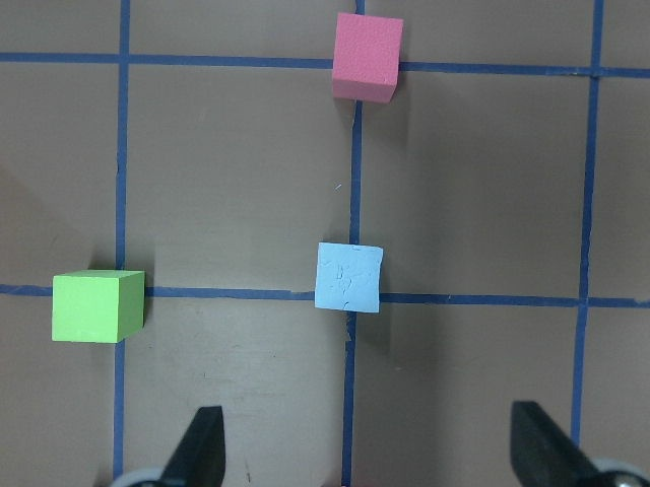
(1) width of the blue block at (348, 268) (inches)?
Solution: 2.2 inches
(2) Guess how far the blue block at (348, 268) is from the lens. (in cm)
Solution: 42.7 centimeters
